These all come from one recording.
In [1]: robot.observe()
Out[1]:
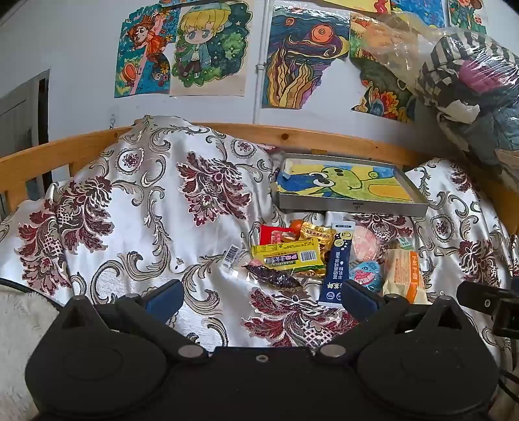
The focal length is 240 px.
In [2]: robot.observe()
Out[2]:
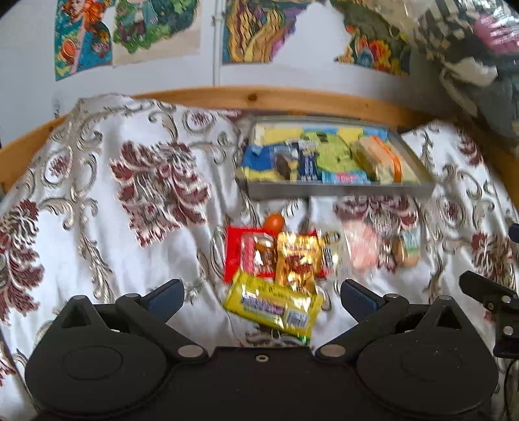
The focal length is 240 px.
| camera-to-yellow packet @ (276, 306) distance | 27 centimetres |
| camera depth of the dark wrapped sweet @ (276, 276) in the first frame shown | 35 centimetres |
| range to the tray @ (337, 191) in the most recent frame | 39 centimetres |
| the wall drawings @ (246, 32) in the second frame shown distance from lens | 47 centimetres |
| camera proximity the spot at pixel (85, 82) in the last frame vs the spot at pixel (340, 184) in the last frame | the spot at pixel (340, 184) in the last frame |
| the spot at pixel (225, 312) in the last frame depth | 27 centimetres |
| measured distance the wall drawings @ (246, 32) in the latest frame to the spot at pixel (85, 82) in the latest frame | 50 centimetres |
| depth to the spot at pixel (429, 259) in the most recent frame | 33 centimetres |
